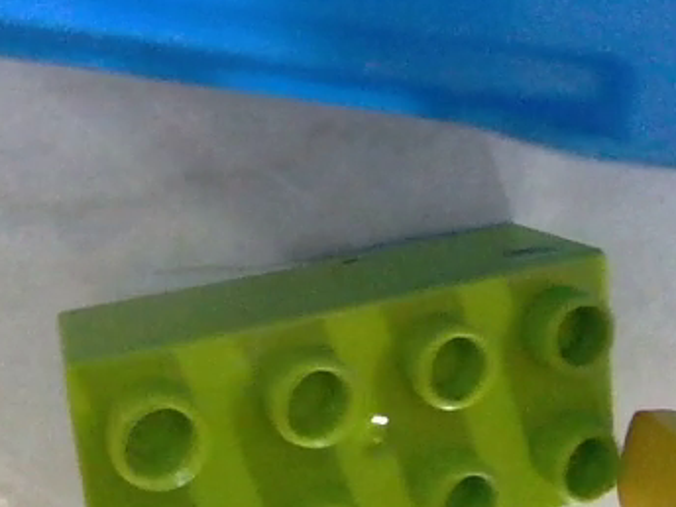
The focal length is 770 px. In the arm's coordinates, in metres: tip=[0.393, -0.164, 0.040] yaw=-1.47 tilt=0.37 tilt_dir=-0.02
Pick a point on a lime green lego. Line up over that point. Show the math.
Lime green lego: at (337, 427)
Going straight down, the gripper lands at: (282, 455)
Offset right in the image ≈ 0.006 m
Offset up in the image ≈ 0.006 m
Image right, in the arm's axes = (cos(yaw), sin(yaw)) = (cos(-1.47), sin(-1.47)) = (0.101, -0.995)
Image up, in the arm's axes = (-sin(yaw), cos(yaw)) = (0.995, 0.101)
Move = offset right * image right + offset up * image up = 0.006 * (0.101, -0.995) + 0.006 * (0.995, 0.101) = (0.007, -0.005) m
New position = tip + move = (0.393, -0.164) + (0.007, -0.005) = (0.400, -0.169) m
Distance to move = sqrt(0.007^2 + (-0.005)^2) = 0.009 m
Lined up before moving (within 0.02 m)? 0.009 < 0.02, so yes
